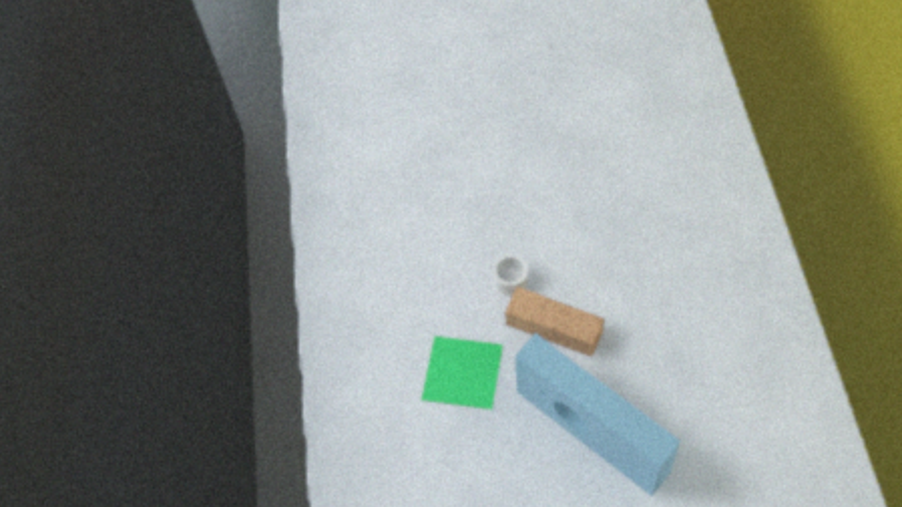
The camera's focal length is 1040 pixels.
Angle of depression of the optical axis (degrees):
58 deg
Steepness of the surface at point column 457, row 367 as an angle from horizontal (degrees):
0 deg
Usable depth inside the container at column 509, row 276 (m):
0.019 m
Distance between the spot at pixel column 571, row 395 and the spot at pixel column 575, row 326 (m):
0.106 m
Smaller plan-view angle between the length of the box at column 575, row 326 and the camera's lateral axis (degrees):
25 deg
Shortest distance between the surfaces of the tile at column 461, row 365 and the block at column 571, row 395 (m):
0.020 m
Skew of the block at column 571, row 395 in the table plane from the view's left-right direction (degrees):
42 deg
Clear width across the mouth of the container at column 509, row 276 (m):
0.028 m
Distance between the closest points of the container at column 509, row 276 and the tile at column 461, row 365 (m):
0.054 m
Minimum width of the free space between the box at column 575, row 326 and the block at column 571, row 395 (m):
0.034 m
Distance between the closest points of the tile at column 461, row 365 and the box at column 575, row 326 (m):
0.020 m
